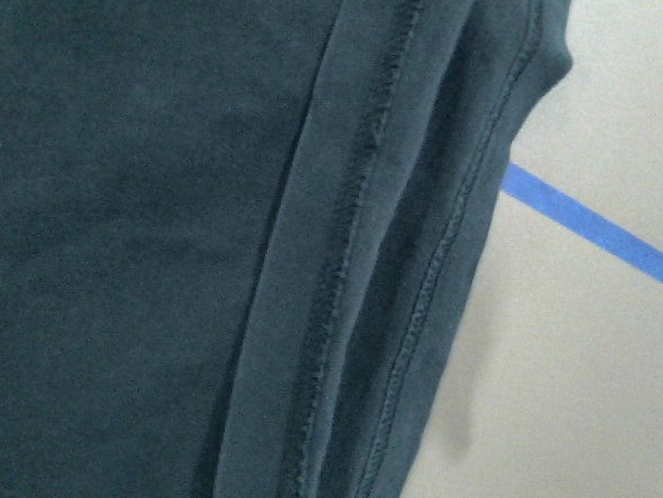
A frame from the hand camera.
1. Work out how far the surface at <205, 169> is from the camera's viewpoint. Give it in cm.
Roughly 13.9cm from the viewpoint.
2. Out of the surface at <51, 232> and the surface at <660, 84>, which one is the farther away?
The surface at <660, 84>.
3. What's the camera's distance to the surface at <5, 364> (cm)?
Roughly 12.7cm from the viewpoint.
